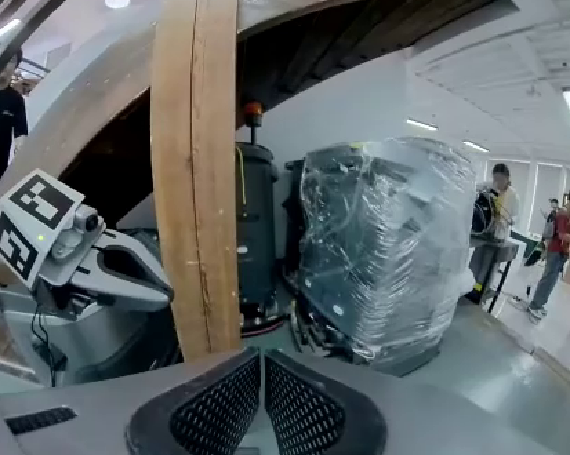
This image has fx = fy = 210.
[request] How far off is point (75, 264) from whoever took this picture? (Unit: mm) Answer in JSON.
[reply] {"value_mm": 143}
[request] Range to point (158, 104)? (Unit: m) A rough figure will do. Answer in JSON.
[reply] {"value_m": 0.31}
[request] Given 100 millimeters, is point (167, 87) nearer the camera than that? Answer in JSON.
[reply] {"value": false}
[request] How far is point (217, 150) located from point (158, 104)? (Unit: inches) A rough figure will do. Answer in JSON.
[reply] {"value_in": 6}
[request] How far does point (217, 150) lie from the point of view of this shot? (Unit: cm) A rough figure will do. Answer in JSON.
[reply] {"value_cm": 35}
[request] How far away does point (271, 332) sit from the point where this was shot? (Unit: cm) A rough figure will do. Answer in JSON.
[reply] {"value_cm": 117}
